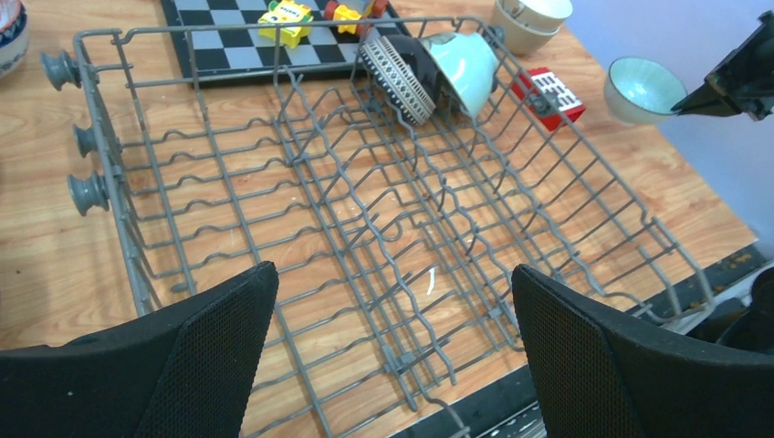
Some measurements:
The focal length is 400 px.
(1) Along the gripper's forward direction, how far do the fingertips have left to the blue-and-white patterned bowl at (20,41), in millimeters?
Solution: 260 millimeters
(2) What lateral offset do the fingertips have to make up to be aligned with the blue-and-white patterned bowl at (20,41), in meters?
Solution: left by 0.338 meters
